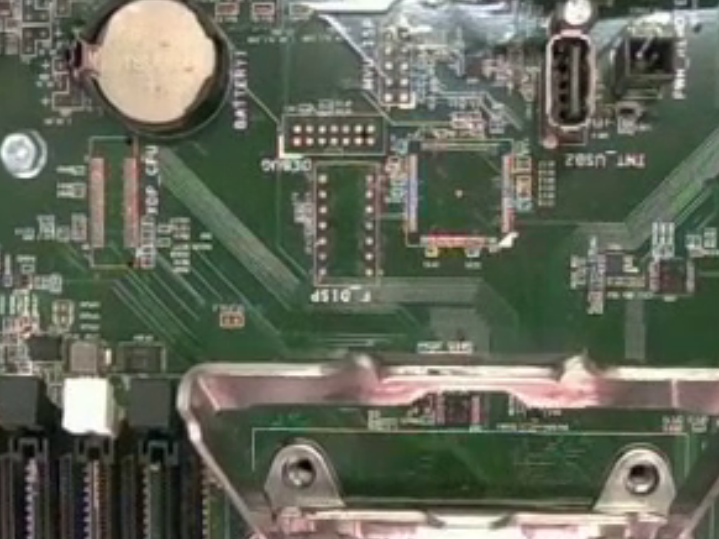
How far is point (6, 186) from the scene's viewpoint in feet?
0.56

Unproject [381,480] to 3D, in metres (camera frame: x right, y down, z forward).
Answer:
(0.004, 0.035, 0.162)

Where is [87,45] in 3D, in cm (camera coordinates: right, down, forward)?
(-4.4, -3.6, 16.5)

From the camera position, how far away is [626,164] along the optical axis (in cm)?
15.9

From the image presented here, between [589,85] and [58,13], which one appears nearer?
[589,85]

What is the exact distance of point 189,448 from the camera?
16.7 centimetres

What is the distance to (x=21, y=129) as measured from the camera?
0.561 feet

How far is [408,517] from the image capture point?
0.16 metres

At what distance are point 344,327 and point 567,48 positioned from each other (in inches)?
2.23

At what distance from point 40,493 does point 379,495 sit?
0.185ft

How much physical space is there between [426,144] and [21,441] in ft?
0.26

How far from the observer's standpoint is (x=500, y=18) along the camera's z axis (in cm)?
16.3

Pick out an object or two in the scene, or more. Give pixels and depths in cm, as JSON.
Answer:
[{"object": "green motherboard", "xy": [379, 114], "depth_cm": 16.4}]

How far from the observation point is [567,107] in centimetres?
15.0

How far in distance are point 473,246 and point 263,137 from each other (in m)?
0.04

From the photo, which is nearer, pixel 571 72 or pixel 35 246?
pixel 571 72

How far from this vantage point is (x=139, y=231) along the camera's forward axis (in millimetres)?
168
